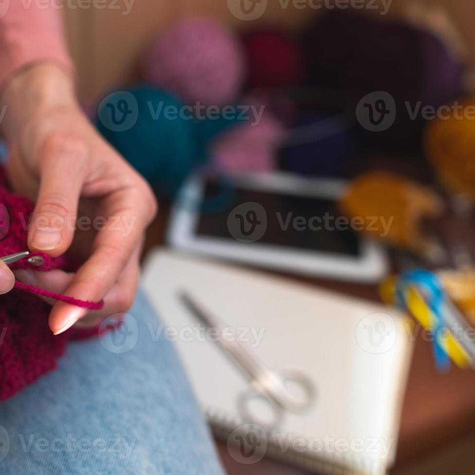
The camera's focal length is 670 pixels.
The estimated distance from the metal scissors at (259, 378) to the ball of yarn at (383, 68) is 35.9 centimetres.
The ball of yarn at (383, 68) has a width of 12.1 centimetres.
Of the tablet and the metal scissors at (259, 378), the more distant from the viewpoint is the tablet.
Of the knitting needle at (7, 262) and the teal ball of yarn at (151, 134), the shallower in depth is the knitting needle.
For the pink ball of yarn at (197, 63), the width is 10.3 centimetres.
